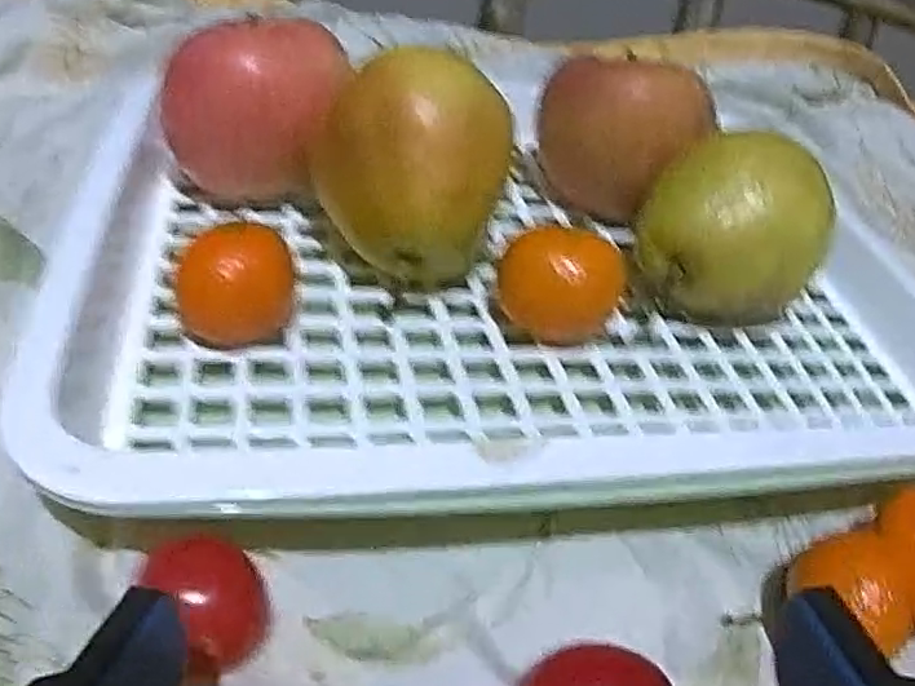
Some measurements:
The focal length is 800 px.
Question: Does the orange @ (x=234, y=280) fit in 0.6 inches of space side to side? Reply YES or NO.
Answer: NO

Question: At what distance from the camera does the orange @ (x=234, y=280) appear?
Answer: 8.3 inches

Question: How much distance lies between the orange @ (x=234, y=280) and the tray @ (x=385, y=408), point to point?
Answer: 2.2 inches

